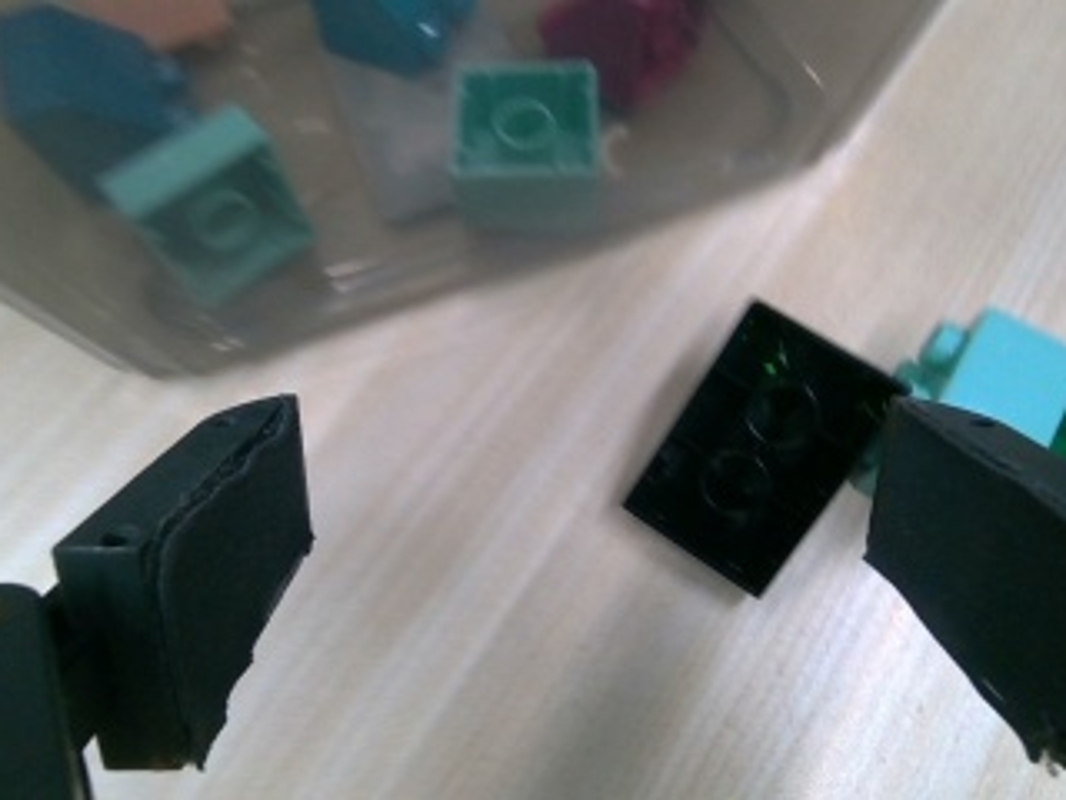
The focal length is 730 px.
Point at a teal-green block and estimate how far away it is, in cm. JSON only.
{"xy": [528, 158], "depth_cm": 15.8}
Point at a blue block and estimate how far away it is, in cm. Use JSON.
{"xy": [391, 35], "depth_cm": 19.1}
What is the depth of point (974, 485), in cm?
7.9
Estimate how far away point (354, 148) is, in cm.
18.9
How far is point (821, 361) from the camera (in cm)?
12.9
